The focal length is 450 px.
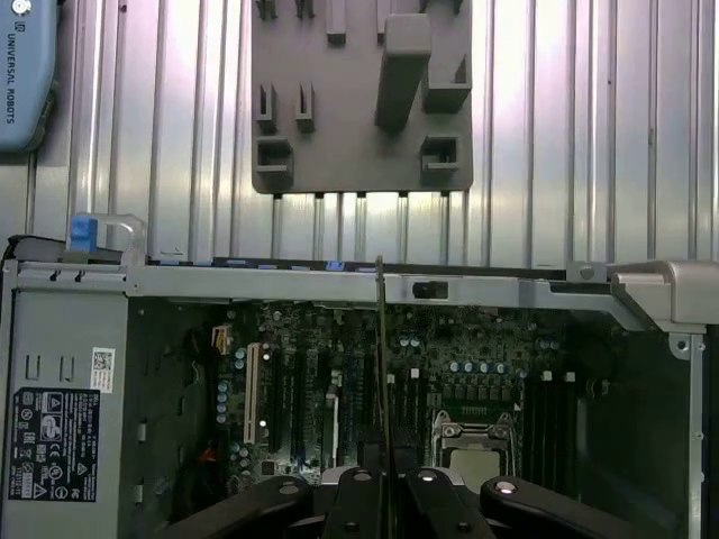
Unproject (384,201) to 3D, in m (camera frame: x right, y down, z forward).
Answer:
(0.024, -0.070, 0.422)

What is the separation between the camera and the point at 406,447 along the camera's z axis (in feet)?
0.47

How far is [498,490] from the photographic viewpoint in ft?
0.35

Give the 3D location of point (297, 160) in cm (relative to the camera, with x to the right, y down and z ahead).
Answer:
(-5.9, -10.8, 41.8)

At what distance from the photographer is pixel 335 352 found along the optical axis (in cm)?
39.8

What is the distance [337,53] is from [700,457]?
0.42 m

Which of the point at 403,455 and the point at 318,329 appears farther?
the point at 318,329

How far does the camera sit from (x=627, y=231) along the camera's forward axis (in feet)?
1.38

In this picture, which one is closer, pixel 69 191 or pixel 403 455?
pixel 403 455

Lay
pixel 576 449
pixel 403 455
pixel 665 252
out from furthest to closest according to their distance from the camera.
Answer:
pixel 665 252 → pixel 576 449 → pixel 403 455

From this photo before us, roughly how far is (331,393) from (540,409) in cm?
18.7

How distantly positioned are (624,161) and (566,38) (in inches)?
5.20

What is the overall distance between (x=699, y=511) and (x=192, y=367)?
1.135 ft

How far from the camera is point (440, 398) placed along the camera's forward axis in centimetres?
39.6

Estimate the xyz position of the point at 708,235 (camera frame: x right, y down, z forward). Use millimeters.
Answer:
(333, -38, 419)

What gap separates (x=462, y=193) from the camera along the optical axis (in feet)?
1.39

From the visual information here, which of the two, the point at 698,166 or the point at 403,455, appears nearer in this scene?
the point at 403,455

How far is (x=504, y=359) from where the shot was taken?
0.40m

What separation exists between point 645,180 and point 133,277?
17.61 inches

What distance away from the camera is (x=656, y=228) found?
16.51 inches

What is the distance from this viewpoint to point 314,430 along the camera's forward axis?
0.39 m

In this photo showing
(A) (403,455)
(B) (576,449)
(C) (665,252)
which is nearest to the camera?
(A) (403,455)

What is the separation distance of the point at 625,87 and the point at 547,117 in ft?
0.27
